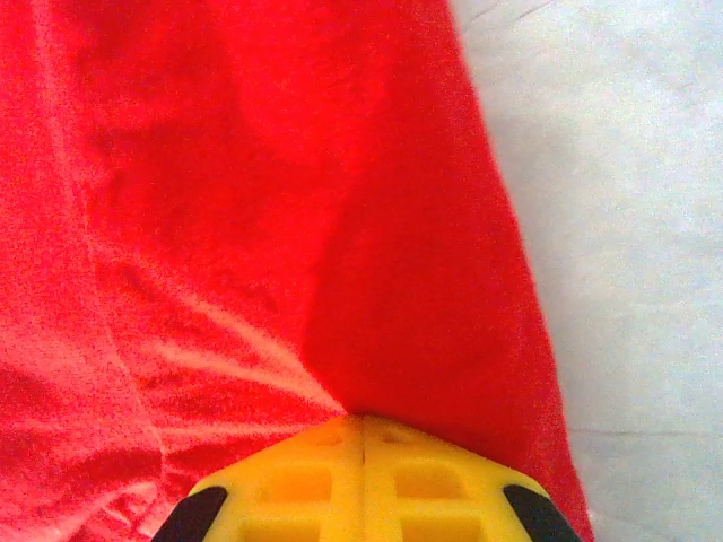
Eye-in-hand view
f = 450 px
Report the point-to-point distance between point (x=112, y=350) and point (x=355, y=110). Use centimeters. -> approx. 8.3 centimeters
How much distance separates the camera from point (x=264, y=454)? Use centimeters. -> approx. 7.3 centimeters
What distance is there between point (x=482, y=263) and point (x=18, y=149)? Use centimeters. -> approx. 10.9 centimeters
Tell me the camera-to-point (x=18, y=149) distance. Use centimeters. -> approx. 10.4 centimeters
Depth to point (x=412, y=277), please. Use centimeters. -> approx. 8.3 centimeters
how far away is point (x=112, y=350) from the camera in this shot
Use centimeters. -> approx. 10.9 centimeters
